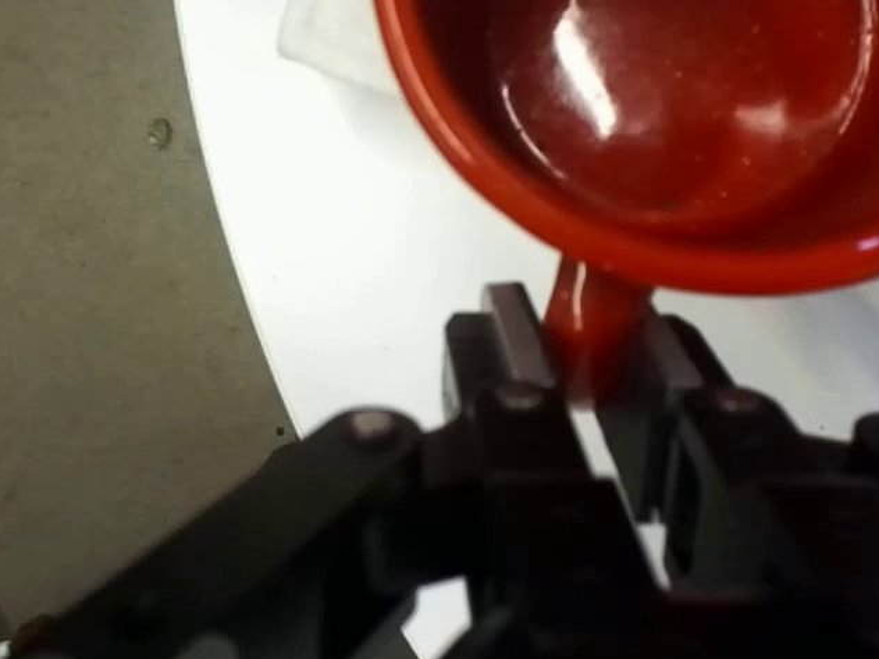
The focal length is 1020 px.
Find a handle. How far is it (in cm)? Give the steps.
Position in the image: (598, 305)
Edge pixels: (546, 314), (623, 345)
Apparent span = sqrt((623 - 546)^2 + (345 - 314)^2) = 83 px
True span: about 1.2 cm
Distance from the camera = focal length * true span / apparent span = 1020 * 1.2 / 83 = 14.7 cm
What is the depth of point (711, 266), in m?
0.12
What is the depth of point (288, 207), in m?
0.31
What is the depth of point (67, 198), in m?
1.21
